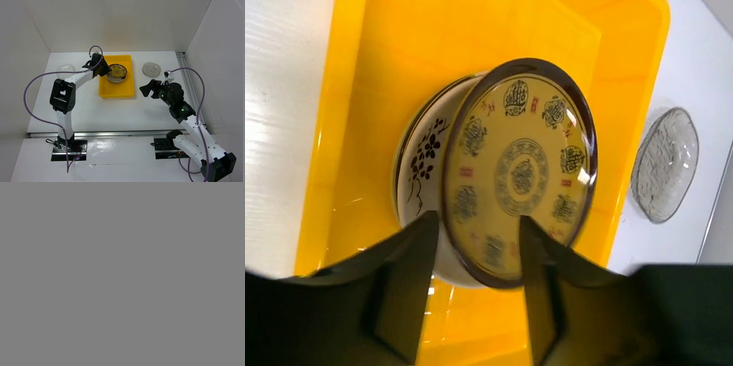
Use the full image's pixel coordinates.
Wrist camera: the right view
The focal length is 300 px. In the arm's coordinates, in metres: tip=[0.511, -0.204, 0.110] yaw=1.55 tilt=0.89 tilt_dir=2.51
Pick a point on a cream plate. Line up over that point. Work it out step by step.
Cream plate: at (417, 171)
Going straight down, the gripper lands at: (453, 208)
Error right in the picture ≈ -0.014 m
Error up in the picture ≈ 0.020 m
Picture right, in the arm's axes = (cos(yaw), sin(yaw)) = (cos(1.55), sin(1.55)) = (0.021, 1.000)
Picture up, in the arm's axes = (-sin(yaw), cos(yaw)) = (-1.000, 0.021)
Move = error right · picture right + error up · picture up = -0.014 · (0.021, 1.000) + 0.020 · (-1.000, 0.021) = (-0.020, -0.014) m
Goal = tip + move = (0.511, -0.204) + (-0.020, -0.014) = (0.491, -0.218) m
Length of the move = √((-0.020)² + (-0.014)²) = 0.024 m
Lined up to begin with (within 0.02 m)? 0.024 ≥ 0.02, so no
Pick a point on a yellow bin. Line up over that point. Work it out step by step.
Yellow bin: at (360, 114)
Going straight down, the gripper lands at: (453, 208)
Error right in the picture ≈ -0.033 m
Error up in the picture ≈ 0.053 m
Picture right, in the arm's axes = (cos(yaw), sin(yaw)) = (cos(1.55), sin(1.55)) = (0.021, 1.000)
Picture up, in the arm's axes = (-sin(yaw), cos(yaw)) = (-1.000, 0.021)
Move = error right · picture right + error up · picture up = -0.033 · (0.021, 1.000) + 0.053 · (-1.000, 0.021) = (-0.054, -0.032) m
Goal = tip + move = (0.511, -0.204) + (-0.054, -0.032) = (0.457, -0.236) m
Length of the move = √((-0.054)² + (-0.032)²) = 0.063 m
Lined up to begin with (within 0.02 m)? 0.063 ≥ 0.02, so no
